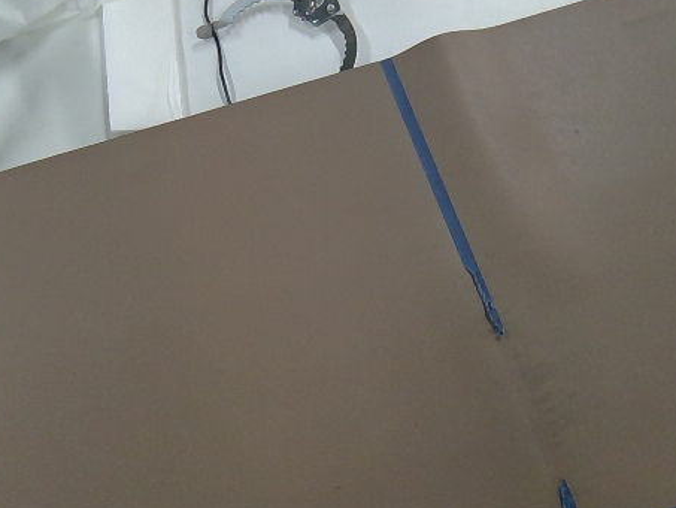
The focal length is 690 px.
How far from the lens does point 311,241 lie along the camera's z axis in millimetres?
541

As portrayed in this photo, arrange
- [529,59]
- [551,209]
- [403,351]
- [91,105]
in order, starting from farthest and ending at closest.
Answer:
[91,105], [529,59], [551,209], [403,351]

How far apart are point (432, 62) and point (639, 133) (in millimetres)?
174

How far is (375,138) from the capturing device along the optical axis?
1.877 ft

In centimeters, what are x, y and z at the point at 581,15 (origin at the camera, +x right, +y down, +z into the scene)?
(20.5, -20.1, 60.9)

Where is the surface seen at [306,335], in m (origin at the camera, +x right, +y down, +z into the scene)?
(-0.023, 0.060, 0.513)

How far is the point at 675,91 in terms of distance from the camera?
1.904 ft

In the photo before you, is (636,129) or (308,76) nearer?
(636,129)

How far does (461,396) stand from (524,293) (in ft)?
0.300

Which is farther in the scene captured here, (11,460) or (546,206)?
(546,206)

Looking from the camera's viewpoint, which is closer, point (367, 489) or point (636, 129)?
point (367, 489)

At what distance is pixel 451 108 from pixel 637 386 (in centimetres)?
25.5

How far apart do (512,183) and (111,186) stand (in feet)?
1.055

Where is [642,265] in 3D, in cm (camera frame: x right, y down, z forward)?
(22.4, 0.9, 52.9)

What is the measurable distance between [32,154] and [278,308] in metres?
0.339

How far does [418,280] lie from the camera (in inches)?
20.76

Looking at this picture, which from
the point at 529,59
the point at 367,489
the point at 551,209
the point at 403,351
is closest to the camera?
the point at 367,489

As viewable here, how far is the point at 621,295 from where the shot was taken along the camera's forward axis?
0.520 meters

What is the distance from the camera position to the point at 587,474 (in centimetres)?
47.5

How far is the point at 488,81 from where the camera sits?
1.928 ft

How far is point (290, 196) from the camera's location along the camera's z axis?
21.85 inches

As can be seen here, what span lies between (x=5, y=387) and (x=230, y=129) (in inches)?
10.61

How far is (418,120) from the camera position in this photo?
0.577m
